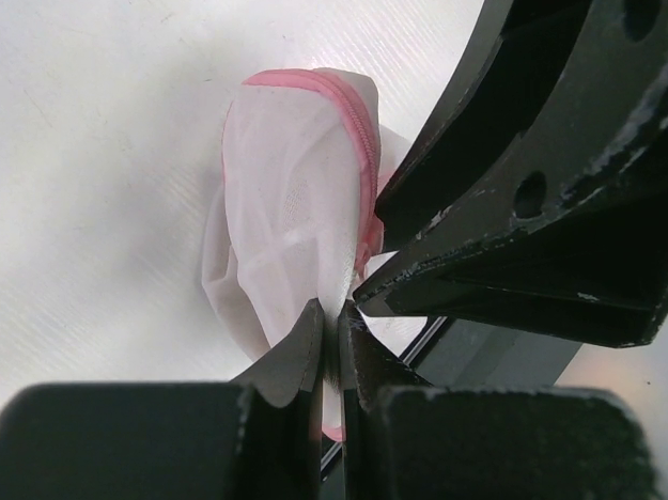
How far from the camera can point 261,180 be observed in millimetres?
161

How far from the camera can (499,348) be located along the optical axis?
369mm

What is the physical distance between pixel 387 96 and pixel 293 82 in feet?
0.615

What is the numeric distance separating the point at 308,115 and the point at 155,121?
6.54 inches

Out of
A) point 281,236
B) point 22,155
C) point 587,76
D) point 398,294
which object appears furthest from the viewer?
point 22,155

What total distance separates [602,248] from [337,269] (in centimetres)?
7.1

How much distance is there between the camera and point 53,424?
3.2cm

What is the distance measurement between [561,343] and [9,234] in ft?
1.452

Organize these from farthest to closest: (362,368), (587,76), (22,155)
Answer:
(22,155) > (362,368) > (587,76)

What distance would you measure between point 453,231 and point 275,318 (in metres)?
0.096

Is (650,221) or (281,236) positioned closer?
(650,221)

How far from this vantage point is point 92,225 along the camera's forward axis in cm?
25.6

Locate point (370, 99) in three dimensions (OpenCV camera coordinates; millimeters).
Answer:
(12, -50, 141)

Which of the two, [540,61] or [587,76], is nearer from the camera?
[587,76]

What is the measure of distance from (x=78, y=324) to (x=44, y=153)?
10.4 cm

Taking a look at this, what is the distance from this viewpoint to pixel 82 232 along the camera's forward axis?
10.03 inches

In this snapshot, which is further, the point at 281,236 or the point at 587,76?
the point at 281,236

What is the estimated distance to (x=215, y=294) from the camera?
268 millimetres

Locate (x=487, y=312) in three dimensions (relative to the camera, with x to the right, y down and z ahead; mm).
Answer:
(47, 19, 126)

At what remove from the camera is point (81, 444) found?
31mm

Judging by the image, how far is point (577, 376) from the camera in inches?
15.96

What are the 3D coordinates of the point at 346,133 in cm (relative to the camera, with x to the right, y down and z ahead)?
(0.4, -3.7, 13.3)

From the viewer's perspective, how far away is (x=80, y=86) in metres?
0.250
